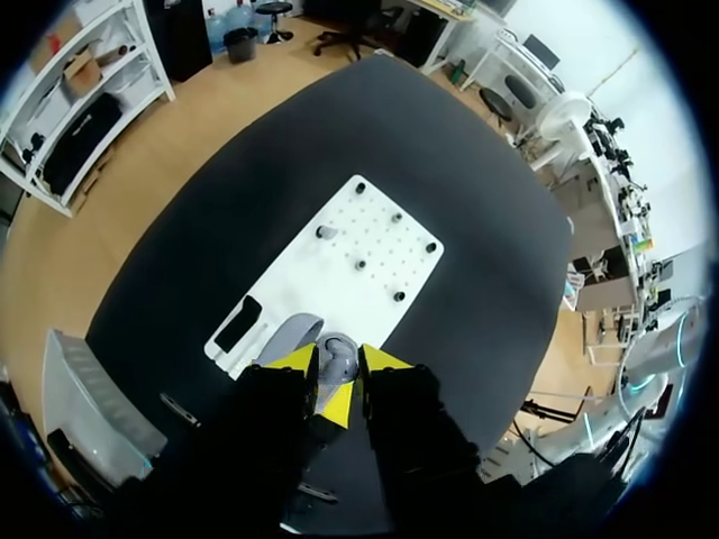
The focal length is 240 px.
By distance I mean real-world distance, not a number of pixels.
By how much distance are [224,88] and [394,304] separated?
181.2 centimetres

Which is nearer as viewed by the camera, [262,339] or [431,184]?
[262,339]

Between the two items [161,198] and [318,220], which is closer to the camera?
[318,220]

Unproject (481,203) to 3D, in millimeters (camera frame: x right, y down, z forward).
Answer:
(231, -99, 352)

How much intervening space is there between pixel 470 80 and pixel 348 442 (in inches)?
107.39

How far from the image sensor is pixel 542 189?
0.41 meters

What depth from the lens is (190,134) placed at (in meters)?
1.06

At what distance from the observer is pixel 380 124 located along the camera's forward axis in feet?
1.14

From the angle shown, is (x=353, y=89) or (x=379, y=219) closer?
(x=379, y=219)

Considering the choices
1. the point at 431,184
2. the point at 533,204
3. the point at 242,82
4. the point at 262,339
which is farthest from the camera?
the point at 242,82

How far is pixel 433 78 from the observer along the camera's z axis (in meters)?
1.65

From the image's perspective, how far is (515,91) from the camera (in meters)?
1.03

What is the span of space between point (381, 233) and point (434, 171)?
0.15 metres

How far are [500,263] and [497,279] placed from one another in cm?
2.9

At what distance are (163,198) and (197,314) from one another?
3.753 ft

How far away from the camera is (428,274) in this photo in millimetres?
299

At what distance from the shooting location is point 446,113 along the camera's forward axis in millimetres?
392

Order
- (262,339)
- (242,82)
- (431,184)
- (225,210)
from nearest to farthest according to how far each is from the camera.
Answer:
1. (262,339)
2. (225,210)
3. (431,184)
4. (242,82)

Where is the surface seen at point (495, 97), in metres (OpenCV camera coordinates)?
(1.159, -1.275, 1.231)

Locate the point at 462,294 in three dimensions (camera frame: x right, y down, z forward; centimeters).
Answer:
(16.6, 4.8, 31.0)

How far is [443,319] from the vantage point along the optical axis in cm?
29.7

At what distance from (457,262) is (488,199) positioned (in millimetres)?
149

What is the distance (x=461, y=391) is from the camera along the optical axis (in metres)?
0.28
